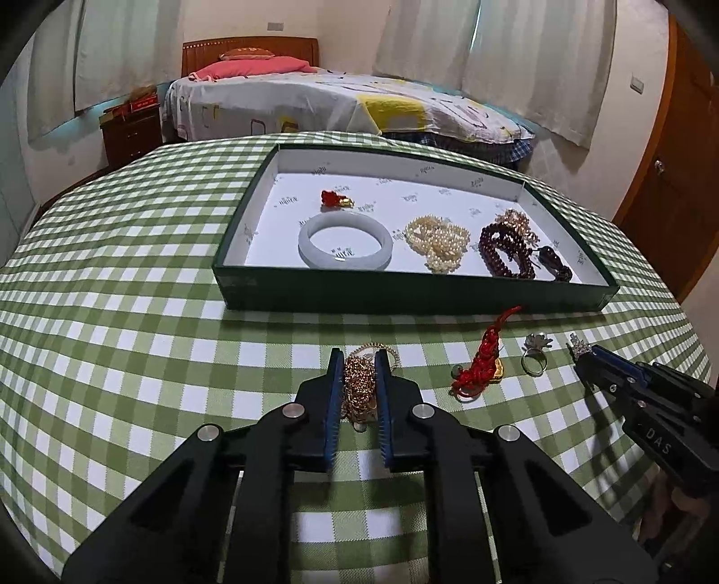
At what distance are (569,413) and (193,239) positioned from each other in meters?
0.299

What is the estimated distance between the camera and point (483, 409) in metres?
0.128

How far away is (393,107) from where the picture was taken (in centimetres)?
51.6

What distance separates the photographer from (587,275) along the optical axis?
217mm

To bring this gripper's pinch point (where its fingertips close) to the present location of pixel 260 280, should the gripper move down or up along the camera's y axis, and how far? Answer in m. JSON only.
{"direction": "up", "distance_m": 0.040}

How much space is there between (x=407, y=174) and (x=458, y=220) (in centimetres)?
9.2

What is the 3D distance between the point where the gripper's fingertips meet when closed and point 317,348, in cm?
2.5

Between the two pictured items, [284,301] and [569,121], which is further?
[569,121]

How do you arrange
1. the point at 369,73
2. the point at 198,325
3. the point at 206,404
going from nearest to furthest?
the point at 206,404, the point at 198,325, the point at 369,73

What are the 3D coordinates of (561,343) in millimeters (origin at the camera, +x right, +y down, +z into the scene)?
(152, 40, 165)

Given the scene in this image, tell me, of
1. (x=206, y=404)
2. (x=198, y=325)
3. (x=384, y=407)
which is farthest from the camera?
(x=198, y=325)

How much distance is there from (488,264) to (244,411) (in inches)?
8.02

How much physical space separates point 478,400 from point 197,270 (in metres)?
0.194

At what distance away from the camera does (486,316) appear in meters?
0.175

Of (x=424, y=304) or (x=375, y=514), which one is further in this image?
(x=424, y=304)

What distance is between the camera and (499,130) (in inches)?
38.83

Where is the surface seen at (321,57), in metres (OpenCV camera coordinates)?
(-0.374, -2.296, 2.002)

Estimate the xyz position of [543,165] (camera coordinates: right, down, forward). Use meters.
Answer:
(1.137, -0.771, 1.311)

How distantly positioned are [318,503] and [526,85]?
6.093 ft

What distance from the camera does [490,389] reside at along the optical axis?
0.136 metres

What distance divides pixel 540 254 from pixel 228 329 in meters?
0.277

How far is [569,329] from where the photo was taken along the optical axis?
0.579ft

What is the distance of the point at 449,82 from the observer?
1377 mm

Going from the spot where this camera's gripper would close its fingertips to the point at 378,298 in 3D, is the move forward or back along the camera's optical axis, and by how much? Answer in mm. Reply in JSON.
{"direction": "forward", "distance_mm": 22}

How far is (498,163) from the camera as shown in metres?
1.130

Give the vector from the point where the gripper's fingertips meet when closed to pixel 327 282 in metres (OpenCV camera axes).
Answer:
(-0.016, -0.038, 0.008)

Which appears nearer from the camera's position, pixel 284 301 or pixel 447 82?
pixel 284 301
